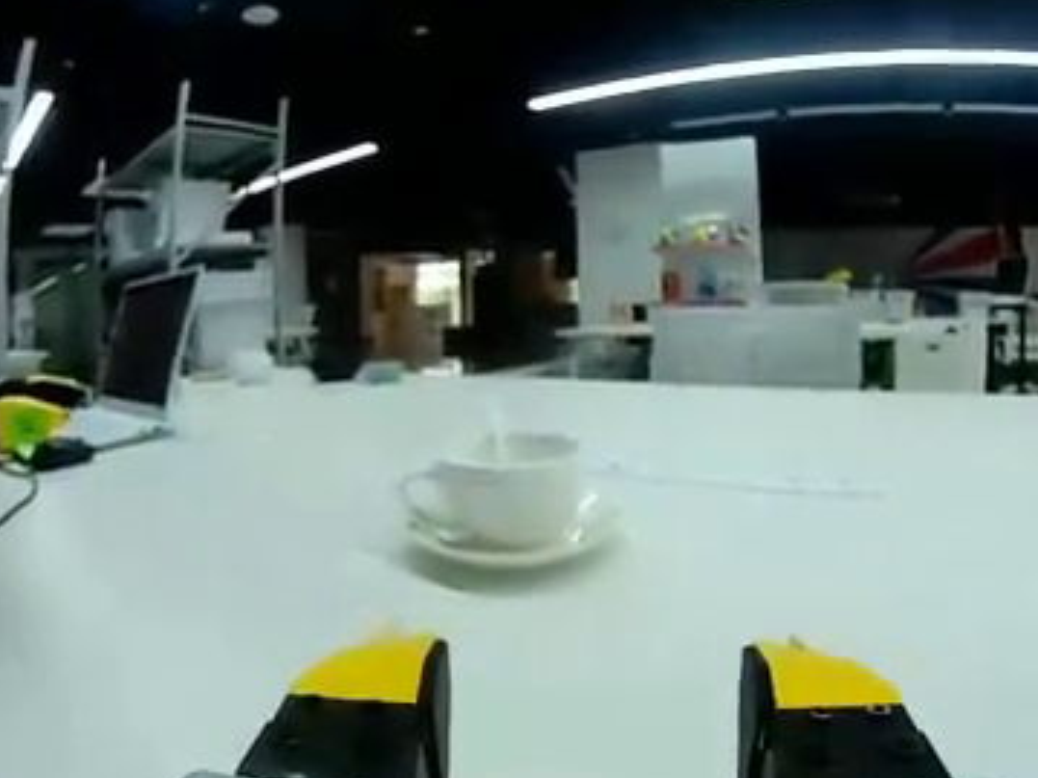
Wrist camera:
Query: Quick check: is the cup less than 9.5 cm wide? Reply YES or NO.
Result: NO
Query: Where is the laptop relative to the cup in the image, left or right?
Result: left
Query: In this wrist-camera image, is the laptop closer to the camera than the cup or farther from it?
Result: farther
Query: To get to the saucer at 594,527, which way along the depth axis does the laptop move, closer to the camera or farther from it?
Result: closer
